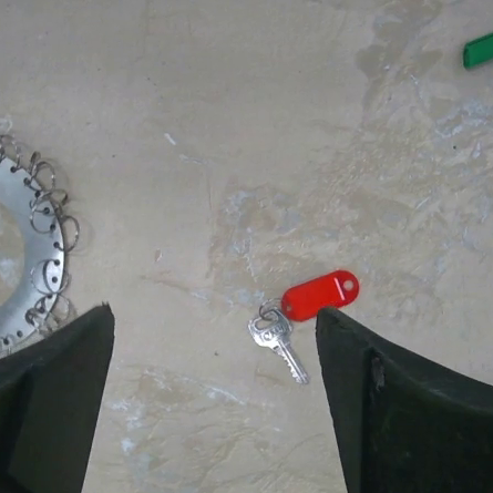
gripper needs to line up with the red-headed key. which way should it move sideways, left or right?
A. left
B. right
B
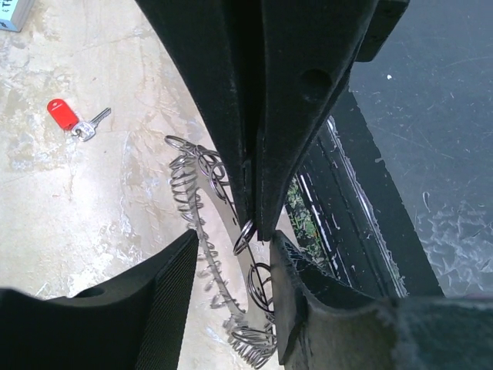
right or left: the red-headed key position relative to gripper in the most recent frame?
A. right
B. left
B
